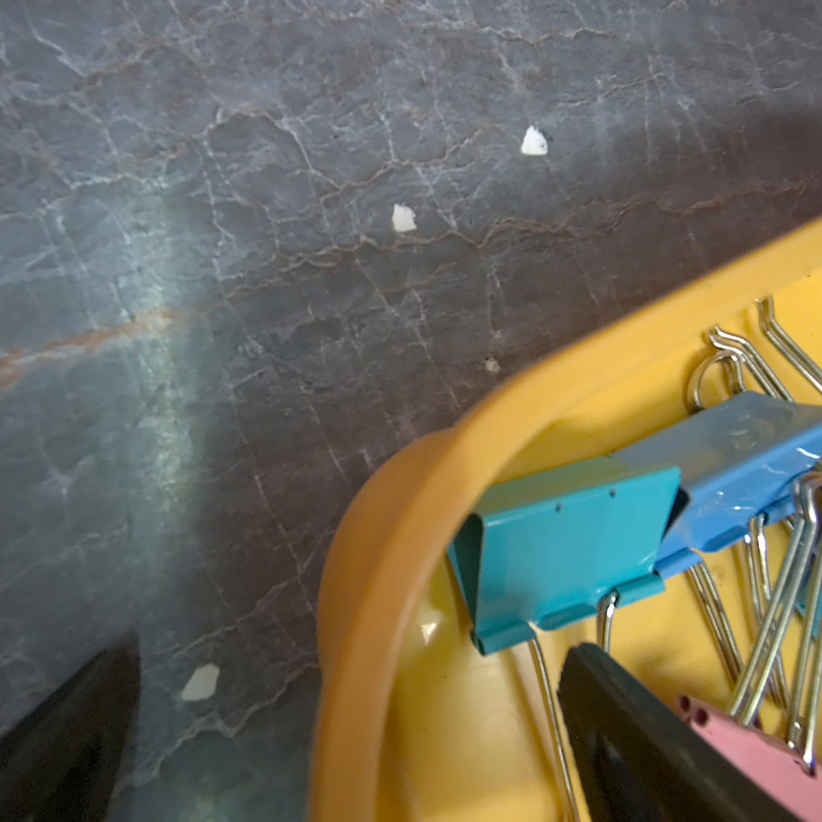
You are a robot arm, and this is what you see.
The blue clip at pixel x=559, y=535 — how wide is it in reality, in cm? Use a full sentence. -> The width across the blue clip at pixel x=559, y=535 works out to 3.5 cm.
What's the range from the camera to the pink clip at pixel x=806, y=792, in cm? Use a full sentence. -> Measured from the camera, the pink clip at pixel x=806, y=792 is 10.7 cm away.
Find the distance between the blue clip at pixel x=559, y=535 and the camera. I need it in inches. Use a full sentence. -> Measured from the camera, the blue clip at pixel x=559, y=535 is 3.9 in away.
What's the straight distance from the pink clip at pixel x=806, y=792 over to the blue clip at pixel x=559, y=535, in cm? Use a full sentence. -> As the crow flies, the pink clip at pixel x=806, y=792 to the blue clip at pixel x=559, y=535 is 8.6 cm.
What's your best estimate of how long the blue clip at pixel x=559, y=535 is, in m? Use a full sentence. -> Based on the photo, the length of the blue clip at pixel x=559, y=535 is estimated at 0.051 m.
